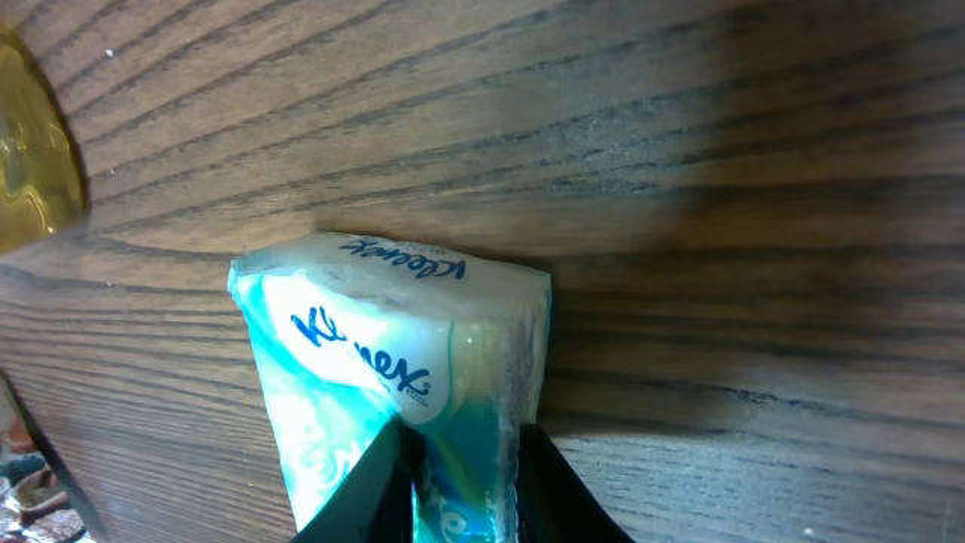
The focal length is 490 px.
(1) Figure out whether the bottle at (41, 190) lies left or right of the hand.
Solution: left
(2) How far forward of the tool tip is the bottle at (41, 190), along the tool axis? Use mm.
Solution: 44 mm
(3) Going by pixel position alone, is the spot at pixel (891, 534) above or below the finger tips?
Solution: below
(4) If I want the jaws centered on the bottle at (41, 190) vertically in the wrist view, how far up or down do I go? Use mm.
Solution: up by 39 mm
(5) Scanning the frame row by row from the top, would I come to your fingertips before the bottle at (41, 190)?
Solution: no
